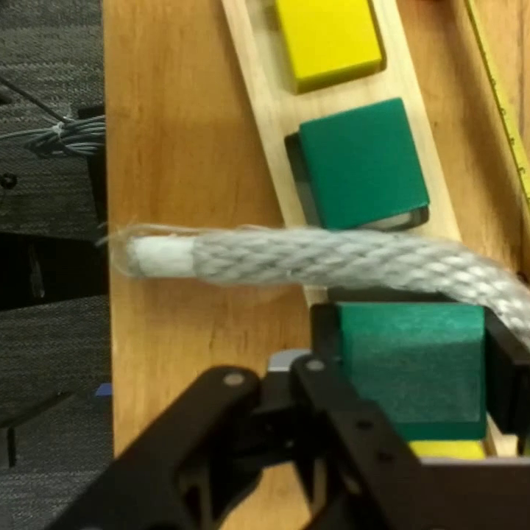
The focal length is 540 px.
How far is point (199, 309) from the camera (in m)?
0.186
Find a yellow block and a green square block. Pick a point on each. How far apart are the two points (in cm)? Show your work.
Yellow block: pixel (327, 26), depth ~ 16.5 cm
Green square block: pixel (412, 343), depth ~ 14.4 cm
Difference across the image ~ 9.6 cm
Depth difference = 16.5 - 14.4 = 2.1 cm
Distance = sqrt(difference across the image**2 + depth difference**2) = sqrt(9.6**2 + 2.1**2) = 9.8 cm
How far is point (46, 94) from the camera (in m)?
1.071
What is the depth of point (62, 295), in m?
0.659
